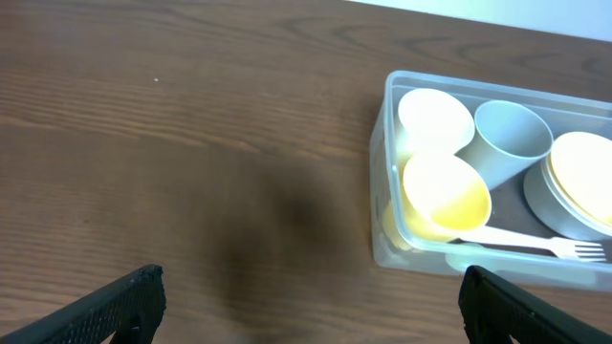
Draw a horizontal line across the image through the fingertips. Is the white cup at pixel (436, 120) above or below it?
Above
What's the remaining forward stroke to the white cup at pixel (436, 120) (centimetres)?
Roughly 22.2 cm
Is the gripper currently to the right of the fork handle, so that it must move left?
No
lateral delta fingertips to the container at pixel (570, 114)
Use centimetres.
Right by 29.1 cm
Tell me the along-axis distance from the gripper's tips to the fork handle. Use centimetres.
Roughly 20.1 cm
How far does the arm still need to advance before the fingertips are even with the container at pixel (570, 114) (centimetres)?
Roughly 26.5 cm
